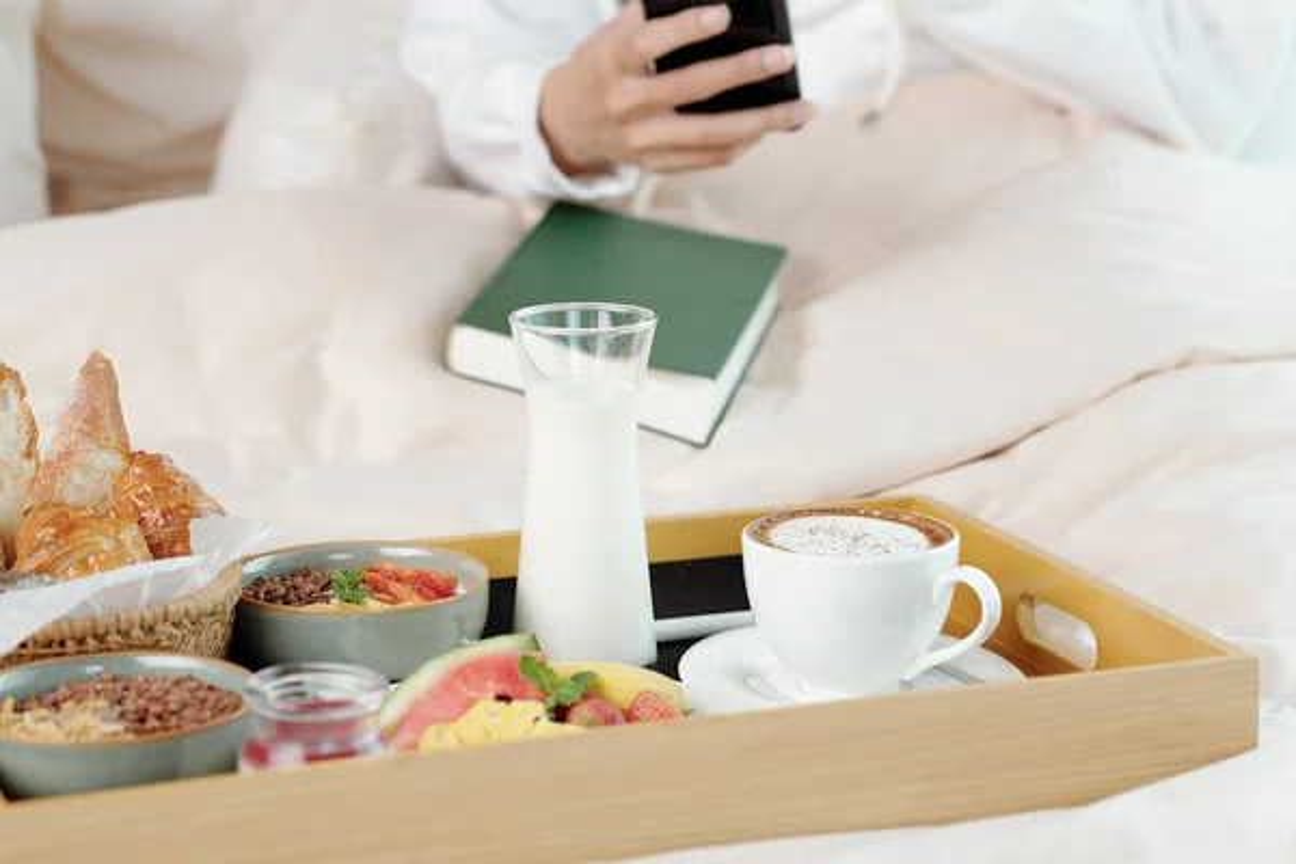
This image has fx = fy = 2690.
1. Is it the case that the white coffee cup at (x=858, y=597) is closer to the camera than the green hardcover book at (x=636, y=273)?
Yes
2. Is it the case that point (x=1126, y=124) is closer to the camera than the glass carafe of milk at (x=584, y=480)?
No
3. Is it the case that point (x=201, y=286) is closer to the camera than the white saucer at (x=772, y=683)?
No
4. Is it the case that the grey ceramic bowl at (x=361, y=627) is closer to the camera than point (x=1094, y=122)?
Yes
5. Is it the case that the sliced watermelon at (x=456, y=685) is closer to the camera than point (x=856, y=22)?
Yes
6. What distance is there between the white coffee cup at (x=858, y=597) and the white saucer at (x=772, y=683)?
Approx. 6.8 centimetres
